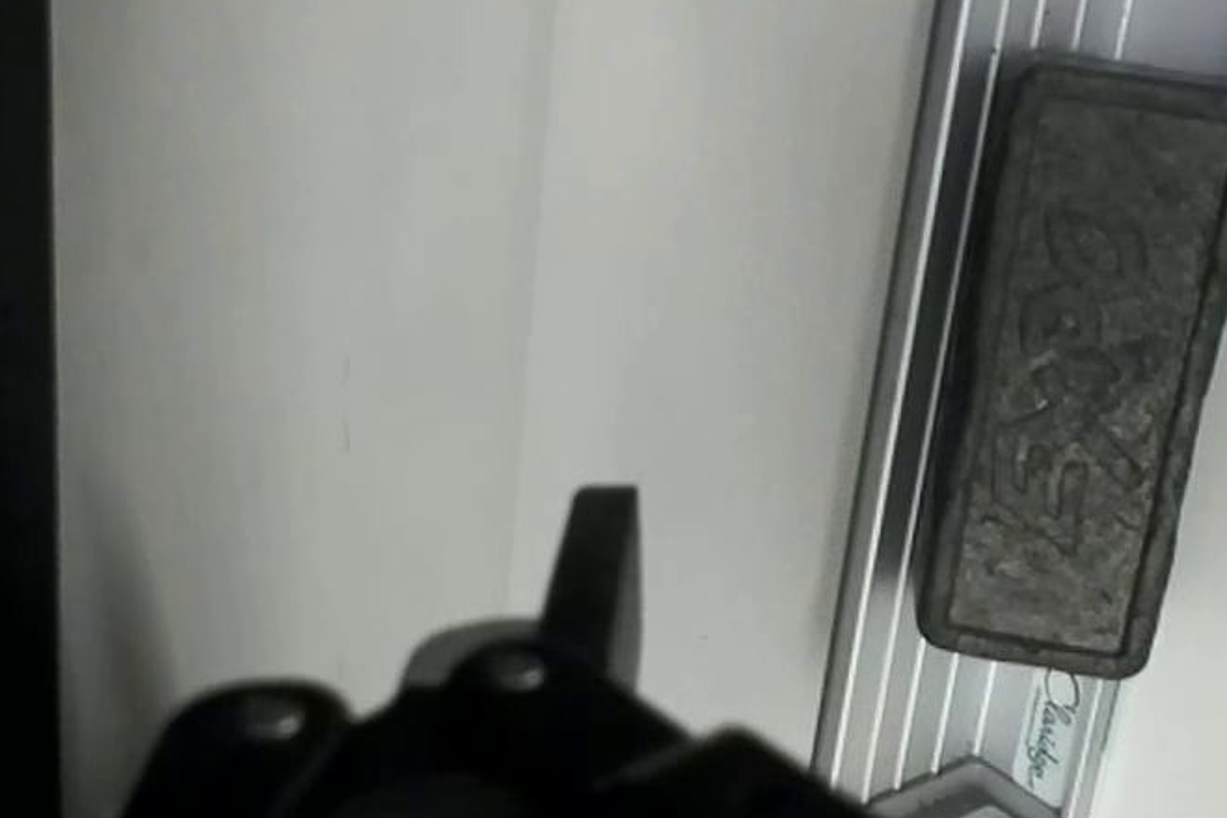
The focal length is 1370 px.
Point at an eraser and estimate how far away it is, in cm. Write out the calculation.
Location: (1101, 362)
Endpoints: (1015, 664), (1142, 68)
Span in the image = √((1142 - 1015)² + (664 - 68)²) = 609 px
Real span ≈ 12.8 cm
Distance from the camera = focal length · real span / span in the image = 1370 · 12.8 / 609 = 28.8 cm
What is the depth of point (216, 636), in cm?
103.4
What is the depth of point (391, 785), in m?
0.110
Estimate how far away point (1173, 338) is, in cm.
28.2
